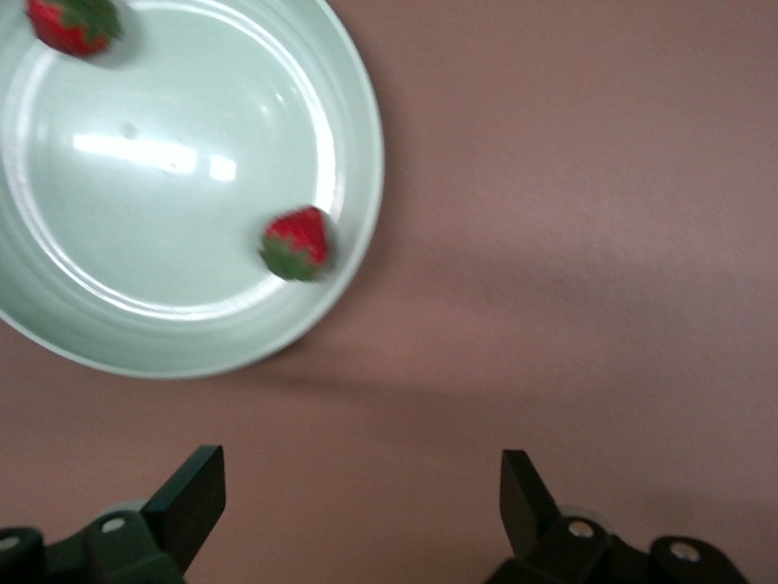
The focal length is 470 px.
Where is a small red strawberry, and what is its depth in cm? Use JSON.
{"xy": [296, 246], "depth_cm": 20.9}
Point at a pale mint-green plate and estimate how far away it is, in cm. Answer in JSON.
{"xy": [152, 152], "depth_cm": 22.3}
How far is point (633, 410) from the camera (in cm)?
26.6
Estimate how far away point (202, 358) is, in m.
0.228
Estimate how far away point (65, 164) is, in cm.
22.1
